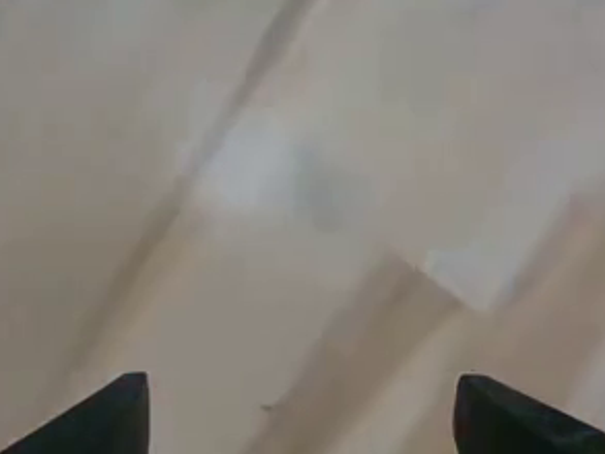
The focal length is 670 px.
So how far away from us is pixel [281, 329] in this picture? (Unit: m)
Answer:
About 0.239 m
Pick the farther one: pixel [58, 267] or pixel [502, 292].
Answer:
Pixel [502, 292]
Pixel [482, 337] is it farther from camera than pixel [221, 151]?
Answer:
Yes
From this vantage point, how far off is pixel [316, 296]? (Unit: m)
Answer:
About 0.244 m
Tell me the distance between pixel [308, 242] and pixel [221, 151]. (Unit: m)
Answer:
About 0.045 m
